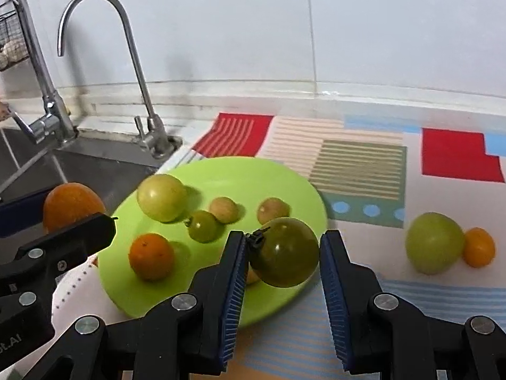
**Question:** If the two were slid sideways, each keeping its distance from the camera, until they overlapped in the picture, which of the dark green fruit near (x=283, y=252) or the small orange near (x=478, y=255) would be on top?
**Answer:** the dark green fruit

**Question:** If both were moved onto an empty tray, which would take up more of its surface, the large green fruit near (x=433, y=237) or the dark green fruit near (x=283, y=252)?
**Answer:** the large green fruit

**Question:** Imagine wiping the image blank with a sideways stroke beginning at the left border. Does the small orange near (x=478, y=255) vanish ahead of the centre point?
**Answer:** no

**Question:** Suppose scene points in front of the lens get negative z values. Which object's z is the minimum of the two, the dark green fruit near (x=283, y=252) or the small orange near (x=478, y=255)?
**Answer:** the small orange

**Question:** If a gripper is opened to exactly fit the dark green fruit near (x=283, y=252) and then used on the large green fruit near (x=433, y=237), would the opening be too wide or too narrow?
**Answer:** too narrow

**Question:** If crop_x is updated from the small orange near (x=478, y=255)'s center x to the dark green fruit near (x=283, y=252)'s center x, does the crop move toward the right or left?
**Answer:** left

